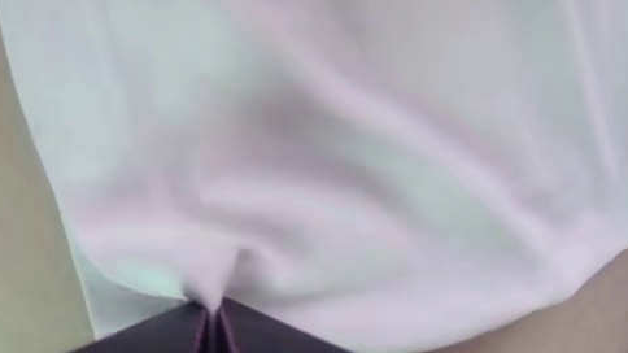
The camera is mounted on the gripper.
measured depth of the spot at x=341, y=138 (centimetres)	13.0
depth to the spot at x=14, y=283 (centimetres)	10.4
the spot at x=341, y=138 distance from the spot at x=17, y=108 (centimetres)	8.9
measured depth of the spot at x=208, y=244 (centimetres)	12.0
